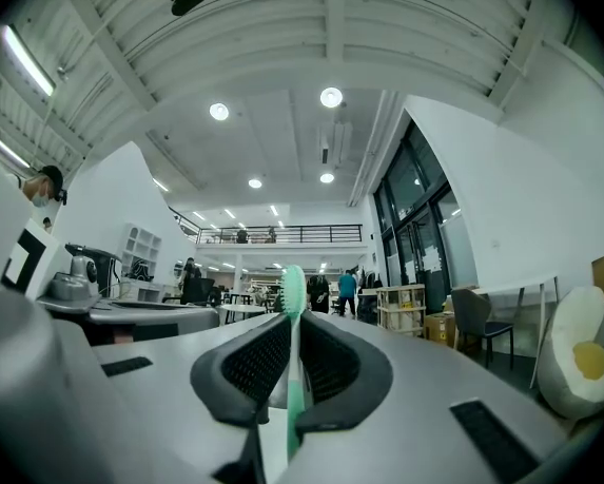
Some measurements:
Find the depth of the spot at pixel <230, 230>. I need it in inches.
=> 264.1
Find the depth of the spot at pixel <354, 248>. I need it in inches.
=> 235.5
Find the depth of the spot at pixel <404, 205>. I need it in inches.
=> 152.3
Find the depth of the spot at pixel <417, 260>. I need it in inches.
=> 128.2
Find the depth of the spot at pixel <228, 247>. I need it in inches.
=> 249.3
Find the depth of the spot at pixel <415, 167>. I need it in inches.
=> 118.9
